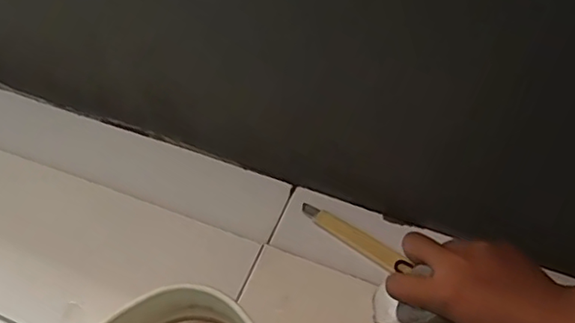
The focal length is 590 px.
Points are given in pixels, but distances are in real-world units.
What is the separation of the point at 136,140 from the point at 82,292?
0.177 m

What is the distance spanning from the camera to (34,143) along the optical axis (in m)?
0.628

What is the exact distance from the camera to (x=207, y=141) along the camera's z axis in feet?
1.949

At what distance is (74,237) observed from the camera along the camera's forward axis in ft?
1.836

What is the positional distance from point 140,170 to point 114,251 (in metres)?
0.093

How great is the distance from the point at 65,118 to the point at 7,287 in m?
0.201

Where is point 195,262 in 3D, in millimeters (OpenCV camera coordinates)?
(-85, 94, 540)

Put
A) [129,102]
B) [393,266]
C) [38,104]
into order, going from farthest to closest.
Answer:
[38,104] > [129,102] > [393,266]

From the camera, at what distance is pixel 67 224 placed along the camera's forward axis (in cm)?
56.8

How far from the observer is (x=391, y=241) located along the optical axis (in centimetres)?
55.9

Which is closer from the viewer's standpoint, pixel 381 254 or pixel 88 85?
pixel 381 254

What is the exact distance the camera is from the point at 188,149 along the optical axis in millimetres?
622

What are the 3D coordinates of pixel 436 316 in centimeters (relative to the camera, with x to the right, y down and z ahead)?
(10.5, 11.0, 41.5)

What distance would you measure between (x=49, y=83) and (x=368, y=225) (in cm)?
37.1

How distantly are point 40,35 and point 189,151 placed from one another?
18.2 cm

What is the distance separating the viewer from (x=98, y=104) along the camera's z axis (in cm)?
61.9

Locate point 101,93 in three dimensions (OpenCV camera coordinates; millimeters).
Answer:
(-189, -69, 594)

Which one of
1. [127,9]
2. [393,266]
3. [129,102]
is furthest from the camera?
[129,102]

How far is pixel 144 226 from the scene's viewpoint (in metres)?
0.561

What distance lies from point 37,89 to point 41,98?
0.051ft

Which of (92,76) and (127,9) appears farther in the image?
(92,76)

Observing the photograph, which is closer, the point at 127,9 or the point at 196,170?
the point at 127,9

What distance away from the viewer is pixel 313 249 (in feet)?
1.805
